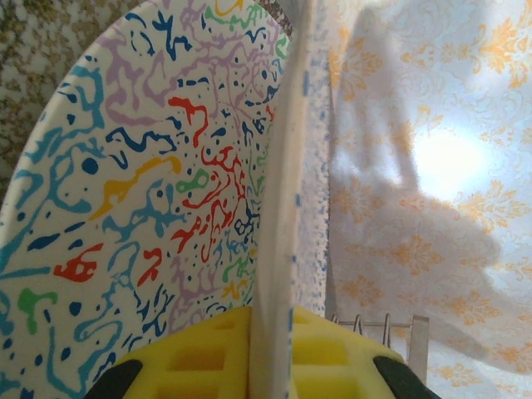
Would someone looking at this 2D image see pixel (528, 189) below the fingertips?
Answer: No.
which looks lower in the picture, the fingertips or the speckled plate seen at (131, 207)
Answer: The fingertips are lower in the picture.
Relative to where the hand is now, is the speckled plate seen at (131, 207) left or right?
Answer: I'd say left.
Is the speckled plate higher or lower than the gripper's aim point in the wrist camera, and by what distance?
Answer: Roughly 23 mm up.
